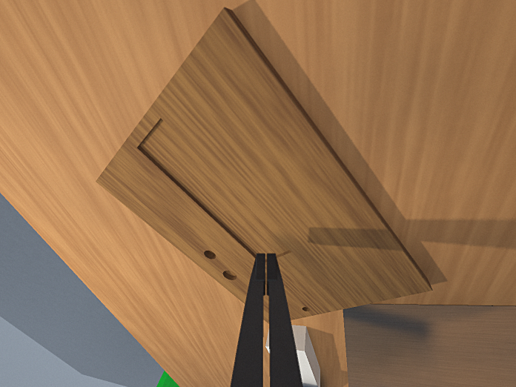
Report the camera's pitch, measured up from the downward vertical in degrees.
37 deg
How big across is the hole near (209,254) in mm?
11mm
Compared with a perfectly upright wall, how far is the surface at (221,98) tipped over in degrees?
90 deg
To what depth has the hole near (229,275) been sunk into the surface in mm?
5mm
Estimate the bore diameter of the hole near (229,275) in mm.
14mm
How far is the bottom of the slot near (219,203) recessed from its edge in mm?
3mm
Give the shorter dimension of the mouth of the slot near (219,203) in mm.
32mm
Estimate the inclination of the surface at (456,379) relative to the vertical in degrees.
0 deg
